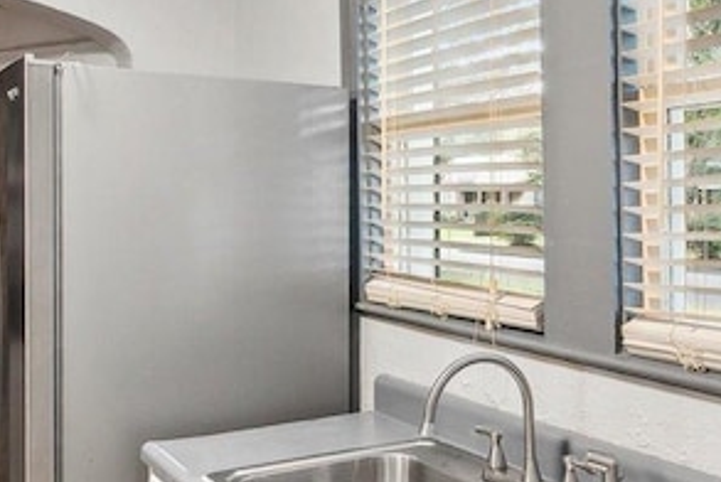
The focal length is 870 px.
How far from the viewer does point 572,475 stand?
1.54 m

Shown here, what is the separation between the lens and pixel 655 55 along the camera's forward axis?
1.49 metres

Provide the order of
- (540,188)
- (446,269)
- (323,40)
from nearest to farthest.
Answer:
(540,188), (446,269), (323,40)

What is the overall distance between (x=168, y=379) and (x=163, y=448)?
0.20m

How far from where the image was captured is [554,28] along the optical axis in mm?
1687

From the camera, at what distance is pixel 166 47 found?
3050 millimetres

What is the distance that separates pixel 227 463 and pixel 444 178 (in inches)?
33.2

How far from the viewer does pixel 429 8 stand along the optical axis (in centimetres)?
212

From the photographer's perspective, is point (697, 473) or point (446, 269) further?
point (446, 269)

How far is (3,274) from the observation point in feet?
6.99

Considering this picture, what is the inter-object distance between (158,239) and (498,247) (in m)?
0.81

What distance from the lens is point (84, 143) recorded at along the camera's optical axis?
200 cm

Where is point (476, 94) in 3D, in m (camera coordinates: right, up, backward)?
(0.27, 0.34, -1.96)

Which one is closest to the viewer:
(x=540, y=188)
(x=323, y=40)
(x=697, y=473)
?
(x=697, y=473)

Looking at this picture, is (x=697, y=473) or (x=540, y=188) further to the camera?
(x=540, y=188)

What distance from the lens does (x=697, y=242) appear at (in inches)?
58.2

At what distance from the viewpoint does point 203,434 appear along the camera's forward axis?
2163mm

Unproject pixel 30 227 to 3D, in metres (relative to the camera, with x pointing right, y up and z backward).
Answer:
(-0.73, 0.03, -1.97)

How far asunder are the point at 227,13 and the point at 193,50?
7.6 inches

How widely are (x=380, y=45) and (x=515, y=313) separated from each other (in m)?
0.88

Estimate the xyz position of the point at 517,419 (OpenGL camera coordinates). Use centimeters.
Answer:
(33, -37, -180)

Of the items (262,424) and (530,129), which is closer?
(530,129)

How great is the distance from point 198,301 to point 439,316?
1.93ft
